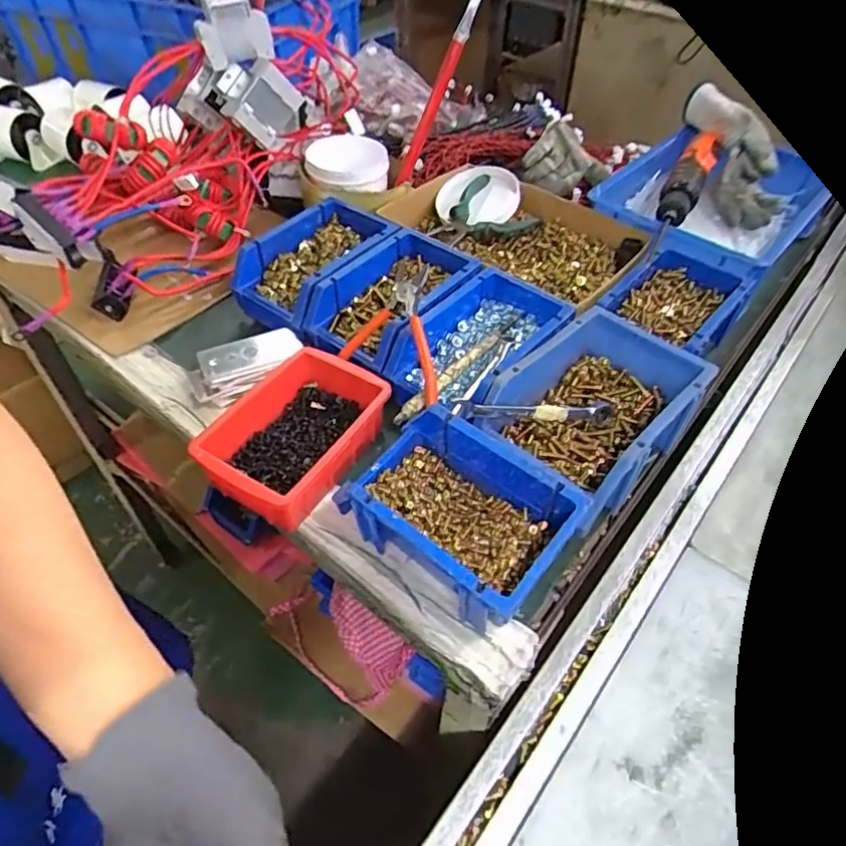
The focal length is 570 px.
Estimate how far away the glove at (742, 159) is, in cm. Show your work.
Edges: (706, 82), (759, 228)
Real size: about 18.8 cm
Apparent size = sqrt((759 - 706)^2 + (228 - 82)^2) = 155 px
Distance from the camera = focal length * real size / apparent size = 570 * 18.8 / 155 = 69.1 cm
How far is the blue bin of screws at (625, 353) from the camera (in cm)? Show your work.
Edges: (484, 398), (716, 368)
Real size: about 19.4 cm
Apparent size = sqrt((716 - 484)^2 + (398 - 368)^2) = 234 px
Distance from the camera = focal length * real size / apparent size = 570 * 19.4 / 234 = 47.3 cm
